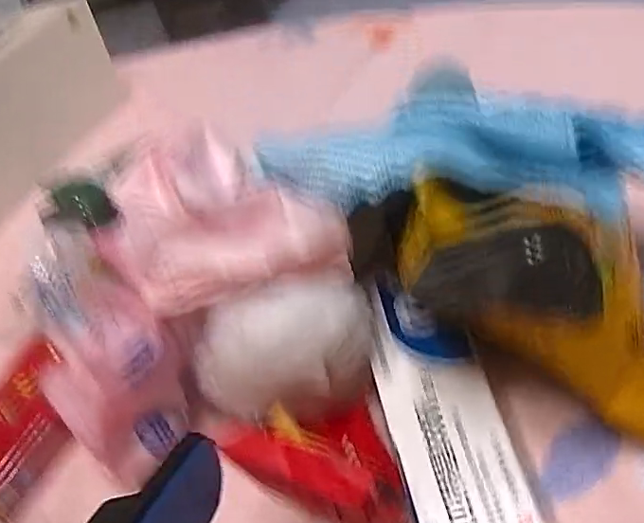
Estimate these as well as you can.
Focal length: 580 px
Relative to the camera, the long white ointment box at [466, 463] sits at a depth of 19.3 cm.
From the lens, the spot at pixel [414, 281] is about 17.1 cm away.
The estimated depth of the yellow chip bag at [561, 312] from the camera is 16.6 cm.
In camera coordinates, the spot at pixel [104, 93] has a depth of 50.3 cm.
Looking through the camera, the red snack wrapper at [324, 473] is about 16.6 cm away.
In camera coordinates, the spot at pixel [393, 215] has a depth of 23.4 cm.
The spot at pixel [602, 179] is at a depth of 17.7 cm.
